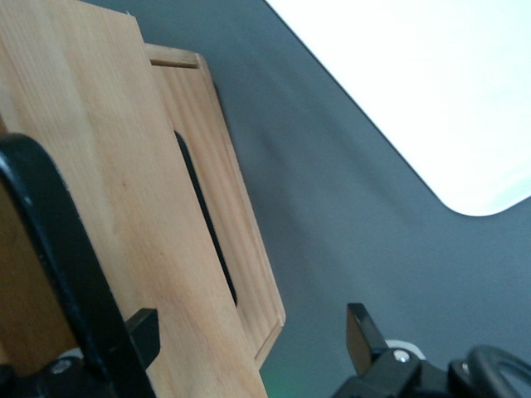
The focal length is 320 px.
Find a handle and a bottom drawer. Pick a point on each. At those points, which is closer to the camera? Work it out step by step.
Handle: pixel (58, 249), depth ≈ 8.2 cm
Bottom drawer: pixel (241, 249), depth ≈ 34.7 cm
Depths: 8.2 < 34.7
Closer to the camera: handle
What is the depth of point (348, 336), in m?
0.134
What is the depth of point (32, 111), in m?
0.125
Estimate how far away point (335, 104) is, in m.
0.311
